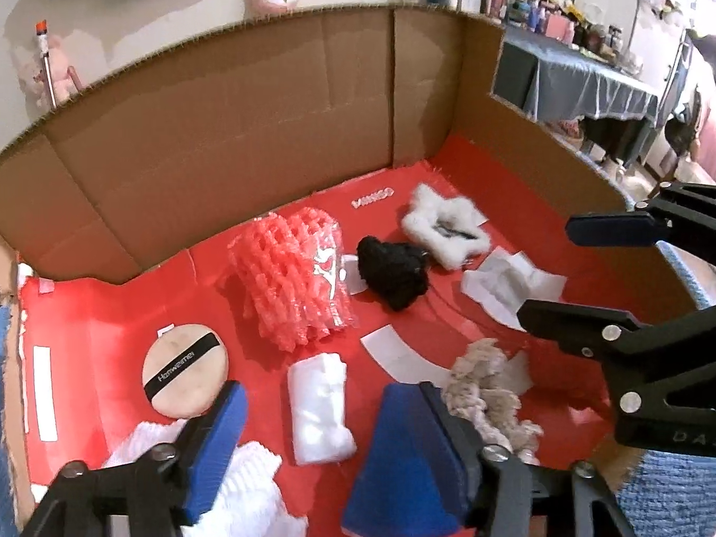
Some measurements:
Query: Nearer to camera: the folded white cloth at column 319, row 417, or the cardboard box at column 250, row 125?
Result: the folded white cloth
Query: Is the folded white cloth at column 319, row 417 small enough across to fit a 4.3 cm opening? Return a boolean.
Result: true
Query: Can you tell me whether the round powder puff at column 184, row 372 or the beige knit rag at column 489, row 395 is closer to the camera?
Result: the beige knit rag
